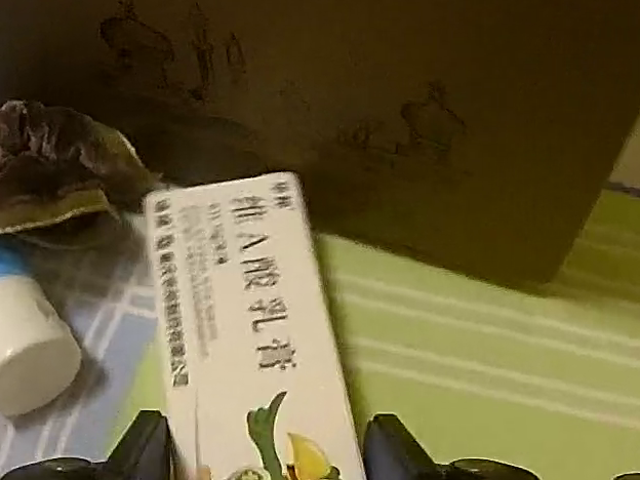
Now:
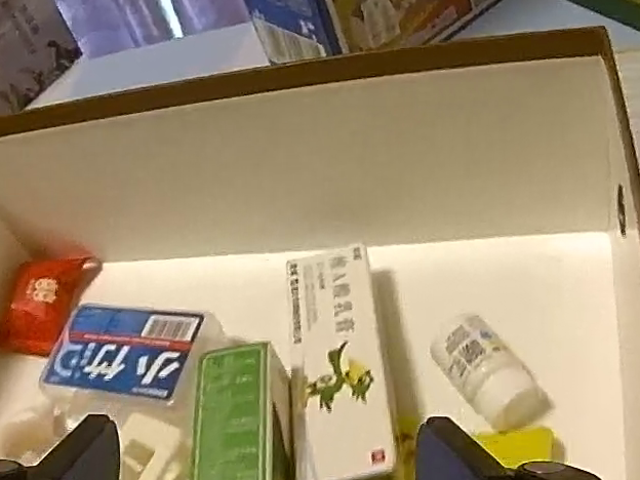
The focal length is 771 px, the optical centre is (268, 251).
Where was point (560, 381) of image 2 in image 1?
out of view
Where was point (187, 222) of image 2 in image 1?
out of view
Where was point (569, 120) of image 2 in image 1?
out of view
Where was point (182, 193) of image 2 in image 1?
out of view
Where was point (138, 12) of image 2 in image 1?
out of view
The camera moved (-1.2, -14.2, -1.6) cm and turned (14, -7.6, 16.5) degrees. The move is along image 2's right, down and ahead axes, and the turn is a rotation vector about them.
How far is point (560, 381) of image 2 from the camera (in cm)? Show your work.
In image 1: out of view, so can't triangulate
Depth: about 30.7 cm
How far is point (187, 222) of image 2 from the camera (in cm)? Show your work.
In image 1: out of view, so can't triangulate
Depth: about 40.6 cm
